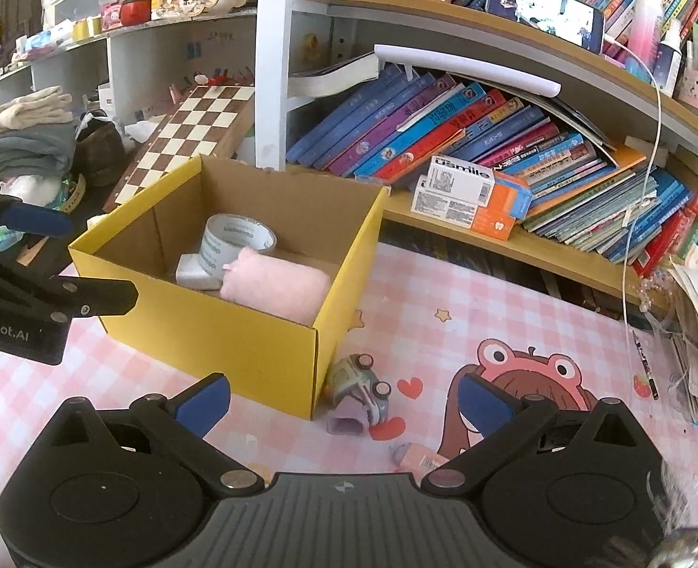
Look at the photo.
<question>I'd like to know which is nearer the camera: the surface at x=197, y=404 or the surface at x=182, y=41.</question>
<answer>the surface at x=197, y=404</answer>
<question>How far would I have to move to get from the surface at x=372, y=107 to the surface at x=523, y=515 in a straight line?</question>
<answer>512 mm</answer>
<question>I need to know if the surface at x=534, y=317 is closer than 290 mm to the camera.</question>
<answer>nope</answer>
